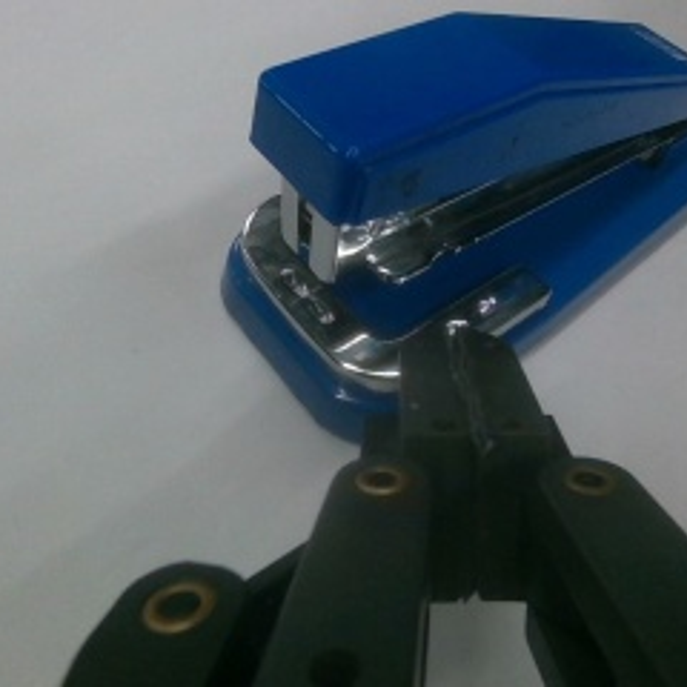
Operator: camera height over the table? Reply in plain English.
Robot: It's 109 millimeters up.
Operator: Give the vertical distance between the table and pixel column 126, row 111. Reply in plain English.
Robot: Its height is 0 millimeters.
